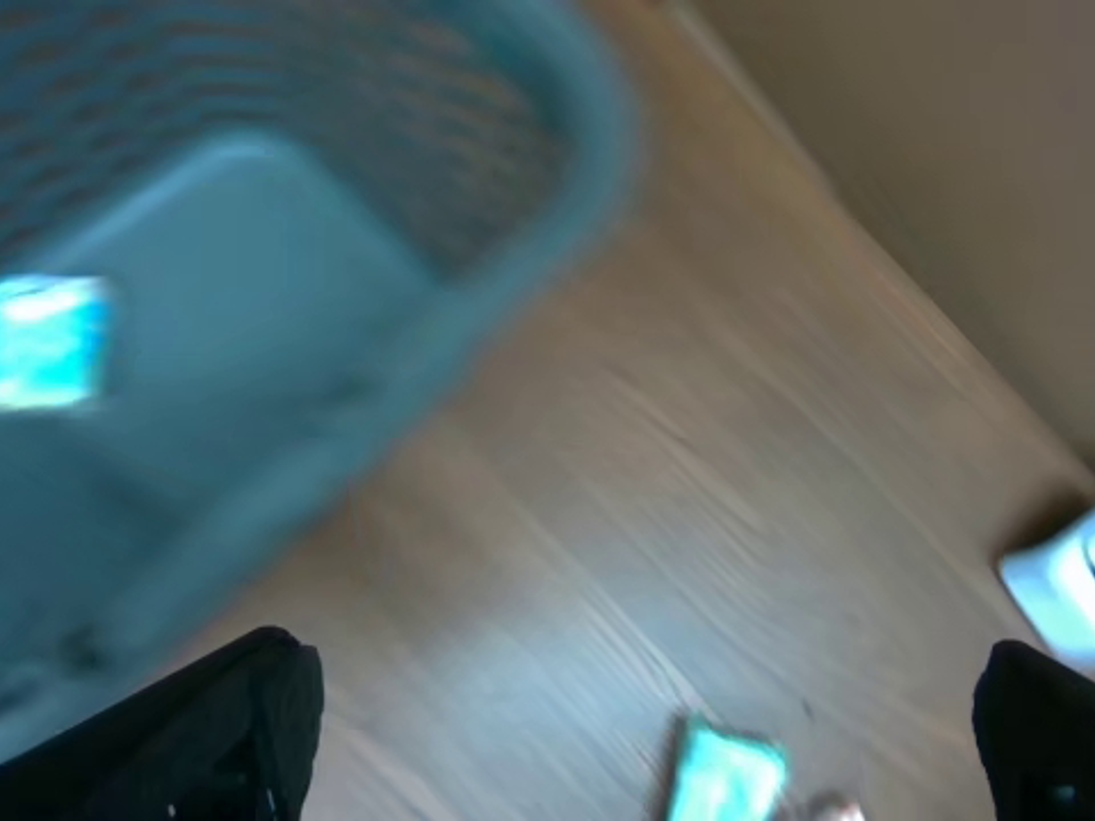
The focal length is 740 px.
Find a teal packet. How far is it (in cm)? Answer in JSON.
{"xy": [37, 311], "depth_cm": 40.6}
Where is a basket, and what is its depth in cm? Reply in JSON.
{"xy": [322, 169], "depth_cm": 49.3}
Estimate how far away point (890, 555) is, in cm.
57.6
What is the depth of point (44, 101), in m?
0.37
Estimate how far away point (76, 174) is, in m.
0.41
